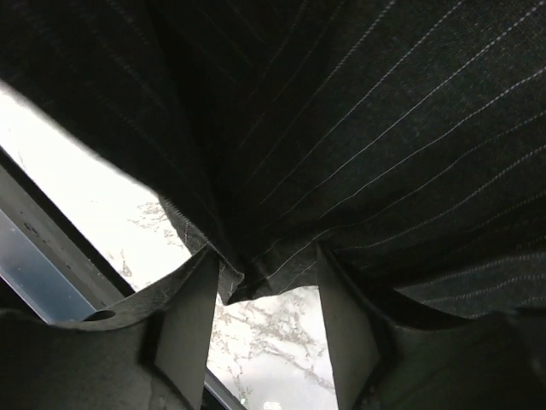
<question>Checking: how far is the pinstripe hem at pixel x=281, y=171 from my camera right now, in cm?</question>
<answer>12.9</answer>
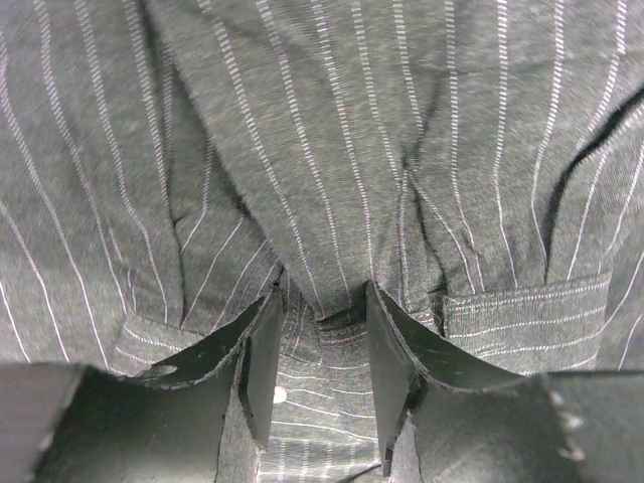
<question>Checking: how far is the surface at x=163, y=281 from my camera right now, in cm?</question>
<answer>13.9</answer>
